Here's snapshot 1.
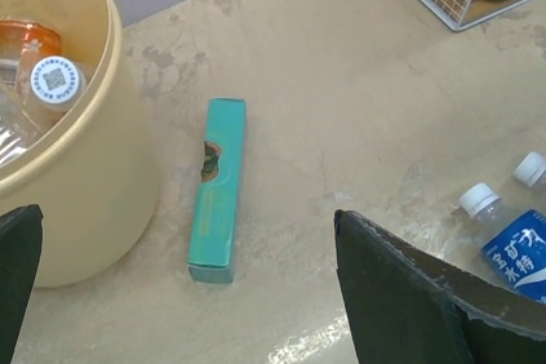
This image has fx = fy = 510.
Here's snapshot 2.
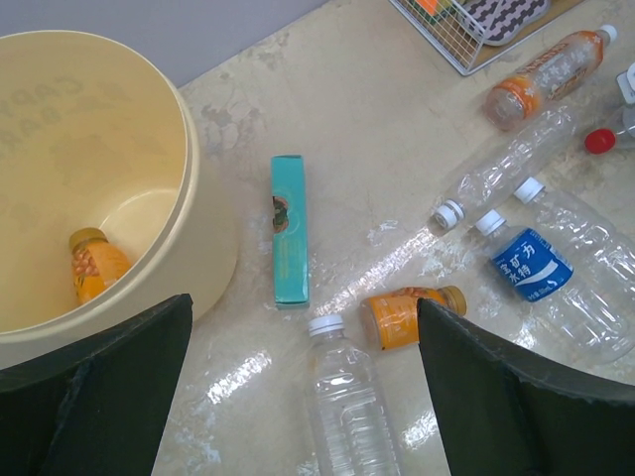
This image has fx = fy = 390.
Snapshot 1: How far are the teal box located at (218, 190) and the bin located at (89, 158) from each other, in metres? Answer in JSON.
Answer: {"value_m": 0.17}
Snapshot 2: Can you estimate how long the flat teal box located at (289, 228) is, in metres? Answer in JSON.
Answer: {"value_m": 0.19}
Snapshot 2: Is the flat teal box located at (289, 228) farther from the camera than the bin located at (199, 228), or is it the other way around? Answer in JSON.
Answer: {"value": "flat teal box"}
